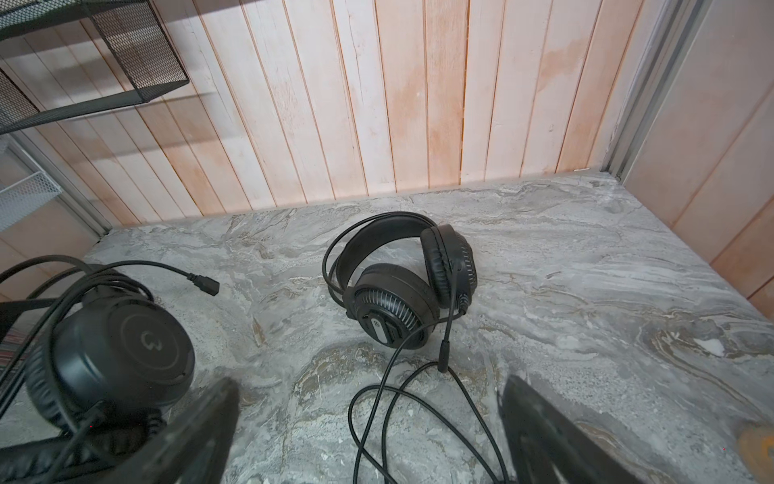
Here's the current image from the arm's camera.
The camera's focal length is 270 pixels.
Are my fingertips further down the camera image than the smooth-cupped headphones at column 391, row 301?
Yes.
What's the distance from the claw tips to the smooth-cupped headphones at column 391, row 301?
18.5cm.
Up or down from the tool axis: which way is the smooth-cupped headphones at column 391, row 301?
Down.
